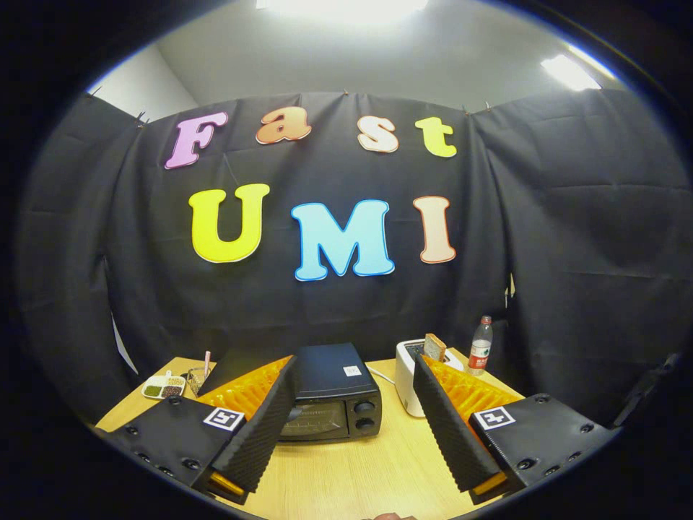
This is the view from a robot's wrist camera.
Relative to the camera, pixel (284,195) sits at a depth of 731 millimeters.
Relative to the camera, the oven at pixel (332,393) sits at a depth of 307 millimeters.
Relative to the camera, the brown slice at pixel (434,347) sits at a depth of 454 millimeters.
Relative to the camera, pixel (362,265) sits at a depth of 770 millimeters.
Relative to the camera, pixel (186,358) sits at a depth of 679 millimeters.
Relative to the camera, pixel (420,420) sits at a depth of 380 millimeters.
